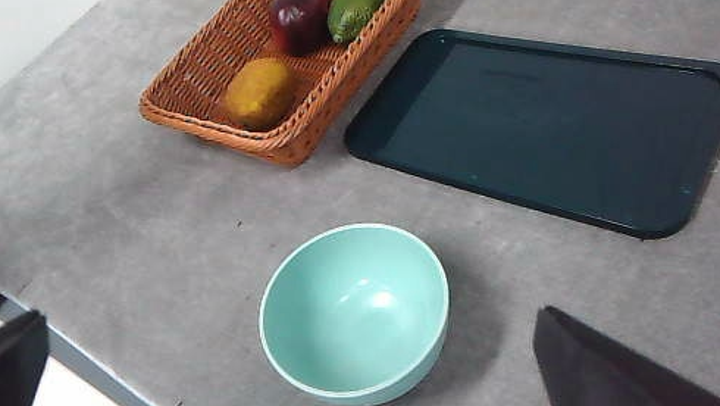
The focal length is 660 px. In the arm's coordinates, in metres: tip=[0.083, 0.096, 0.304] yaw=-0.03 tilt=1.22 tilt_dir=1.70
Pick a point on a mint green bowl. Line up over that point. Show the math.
Mint green bowl: pixel (354, 314)
Spot straight below the gripper: below the image
Offset right in the image ~ -0.068 m
Offset up in the image ~ 0.196 m
Image right, in the arm's axes = (cos(yaw), sin(yaw)) = (cos(-0.03), sin(-0.03)) = (1.000, -0.030)
Image up, in the arm's axes = (-sin(yaw), cos(yaw)) = (0.030, 1.000)
Move = offset right * image right + offset up * image up = -0.068 * (1.000, -0.030) + 0.196 * (0.030, 1.000) = (-0.062, 0.198) m
Target = tip + move = (0.083, 0.096) + (-0.062, 0.198) = (0.021, 0.294) m
Distance to move = sqrt((-0.062)**2 + 0.198**2) = 0.207 m
Lined up to begin with (within 0.02 m)? 0.207 >= 0.02, so no
